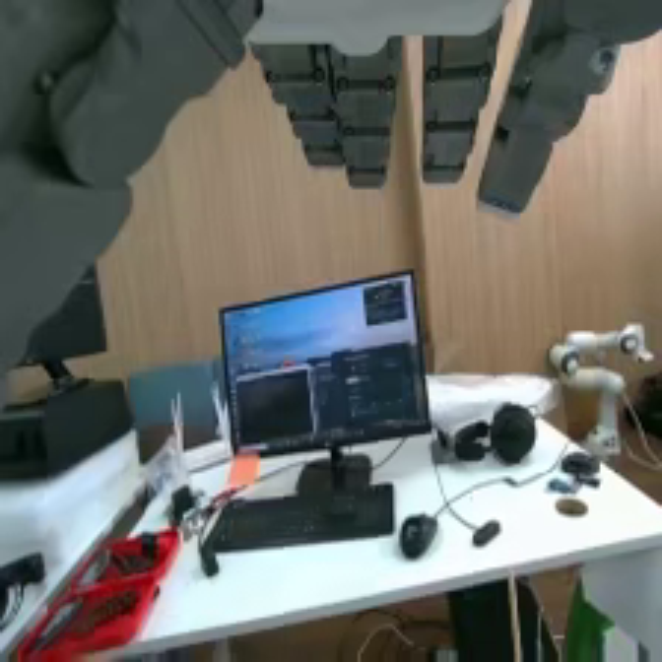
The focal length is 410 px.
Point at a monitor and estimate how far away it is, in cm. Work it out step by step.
Location: (332, 367)
Endpoints: (229, 382), (419, 361)
Apparent span = √((419 - 229)² + (382 - 361)²) = 191 px
Physical span ≈ 52.9 cm
Distance from the camera = focal length · physical span / apparent span = 410 · 52.9 / 191 = 113.6 cm
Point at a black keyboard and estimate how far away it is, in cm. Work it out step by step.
Location: (364, 512)
Endpoints: (215, 528), (391, 509)
Apparent span = √((391 - 215)² + (528 - 509)²) = 177 px
Physical span ≈ 43.1 cm
Distance from the camera = focal length · physical span / apparent span = 410 · 43.1 / 177 = 99.8 cm
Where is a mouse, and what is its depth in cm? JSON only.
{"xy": [418, 533], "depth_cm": 80.1}
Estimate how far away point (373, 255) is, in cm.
284.1
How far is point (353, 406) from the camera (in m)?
1.086
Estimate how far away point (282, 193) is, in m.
2.812
